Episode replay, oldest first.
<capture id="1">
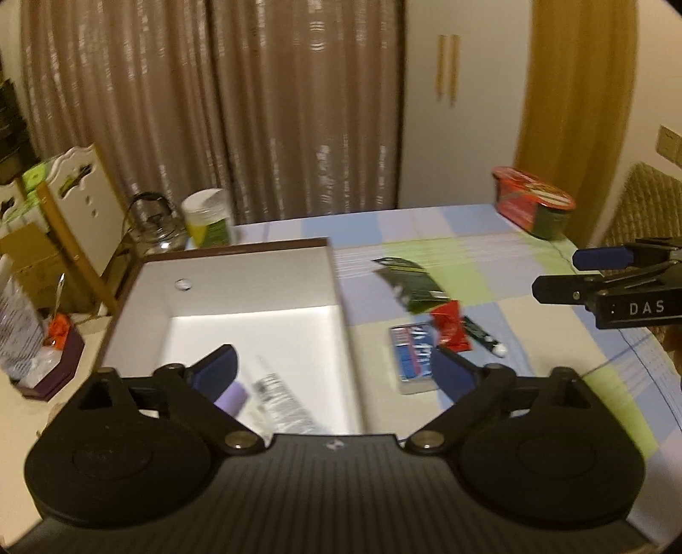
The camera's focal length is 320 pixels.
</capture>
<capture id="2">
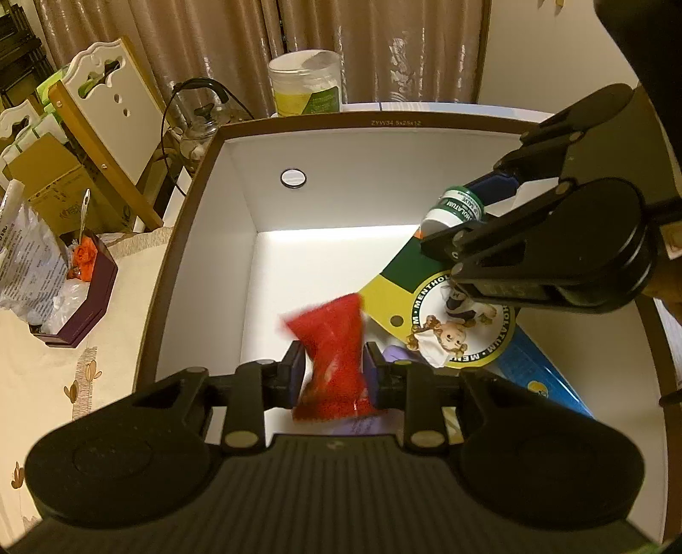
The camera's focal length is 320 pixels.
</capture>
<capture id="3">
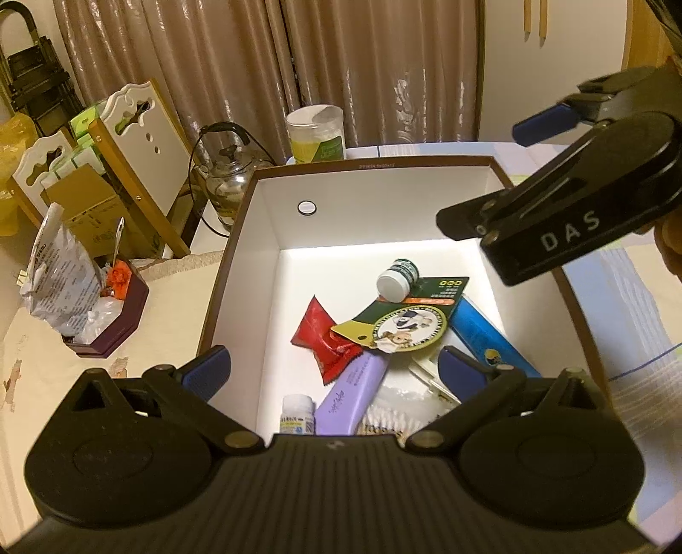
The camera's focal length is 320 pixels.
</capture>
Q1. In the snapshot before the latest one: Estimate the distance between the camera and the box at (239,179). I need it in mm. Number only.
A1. 232

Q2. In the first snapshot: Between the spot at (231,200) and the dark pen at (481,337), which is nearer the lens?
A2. dark pen at (481,337)

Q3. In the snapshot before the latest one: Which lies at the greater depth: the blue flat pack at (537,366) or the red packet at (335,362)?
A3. blue flat pack

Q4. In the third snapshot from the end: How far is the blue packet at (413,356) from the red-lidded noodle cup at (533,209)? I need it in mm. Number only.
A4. 423

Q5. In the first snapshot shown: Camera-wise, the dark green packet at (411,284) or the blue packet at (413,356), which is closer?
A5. blue packet

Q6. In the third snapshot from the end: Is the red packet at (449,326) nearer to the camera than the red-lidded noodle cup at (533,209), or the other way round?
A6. red packet

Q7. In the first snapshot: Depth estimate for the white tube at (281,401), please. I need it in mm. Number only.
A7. 288

